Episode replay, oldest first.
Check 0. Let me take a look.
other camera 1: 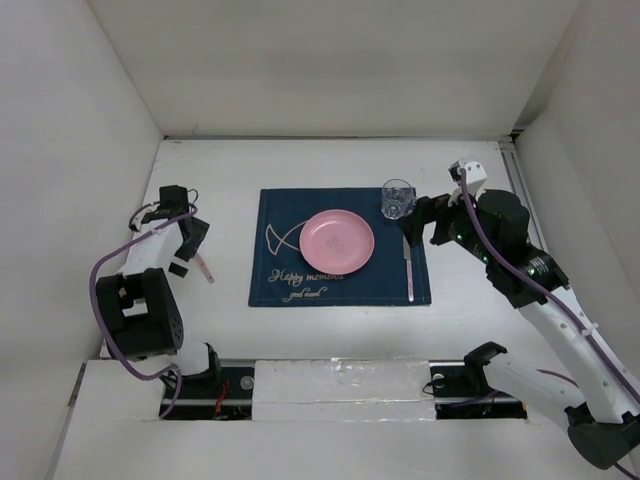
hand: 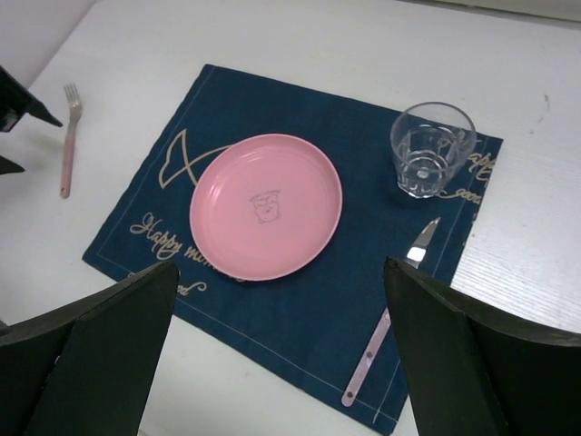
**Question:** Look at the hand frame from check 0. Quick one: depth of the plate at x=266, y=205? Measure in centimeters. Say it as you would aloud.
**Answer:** Forty-seven centimetres.

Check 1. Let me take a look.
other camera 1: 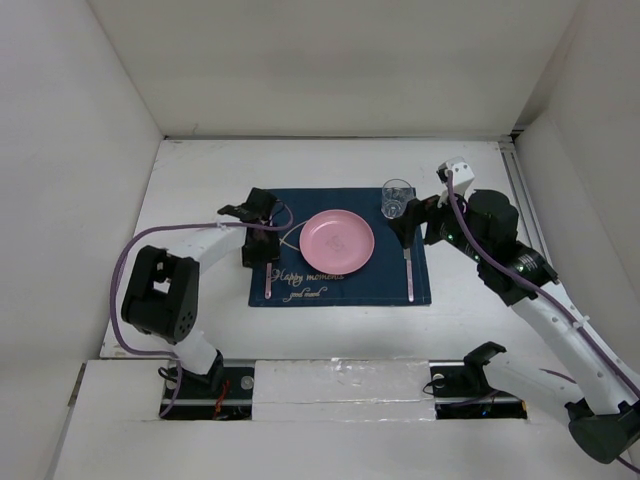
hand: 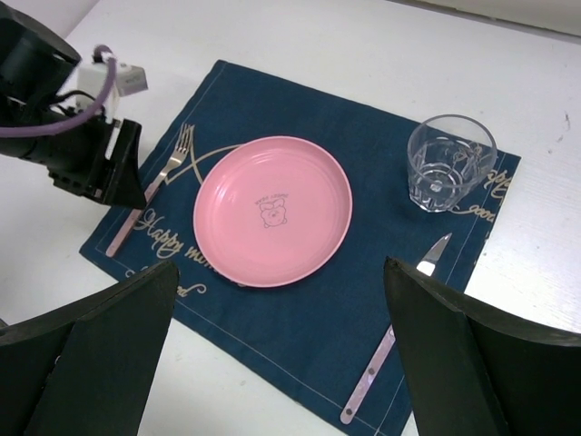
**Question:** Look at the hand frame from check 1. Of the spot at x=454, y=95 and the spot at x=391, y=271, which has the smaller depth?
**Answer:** The spot at x=391, y=271.

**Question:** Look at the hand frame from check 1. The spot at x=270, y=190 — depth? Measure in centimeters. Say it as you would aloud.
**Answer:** Forty-seven centimetres.

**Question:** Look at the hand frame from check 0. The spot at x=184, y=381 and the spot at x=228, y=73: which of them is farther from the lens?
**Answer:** The spot at x=228, y=73.

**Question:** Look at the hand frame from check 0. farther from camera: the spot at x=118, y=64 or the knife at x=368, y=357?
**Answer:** The spot at x=118, y=64.

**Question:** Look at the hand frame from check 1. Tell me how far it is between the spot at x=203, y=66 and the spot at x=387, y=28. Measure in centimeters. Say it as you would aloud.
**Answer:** Twenty-nine centimetres.

